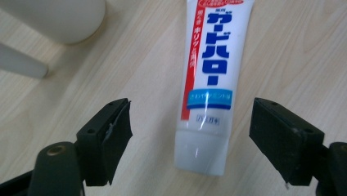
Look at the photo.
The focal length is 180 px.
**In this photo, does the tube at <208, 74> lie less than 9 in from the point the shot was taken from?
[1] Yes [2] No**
1

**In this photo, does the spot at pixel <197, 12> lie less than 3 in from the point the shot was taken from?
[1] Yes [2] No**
2

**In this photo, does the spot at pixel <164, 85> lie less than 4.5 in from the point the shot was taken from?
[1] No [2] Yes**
1

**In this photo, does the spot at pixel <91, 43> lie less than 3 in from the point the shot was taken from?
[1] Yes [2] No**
2

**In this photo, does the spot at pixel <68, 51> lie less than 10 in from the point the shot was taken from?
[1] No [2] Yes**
2

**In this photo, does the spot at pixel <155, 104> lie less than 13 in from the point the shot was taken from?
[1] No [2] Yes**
2

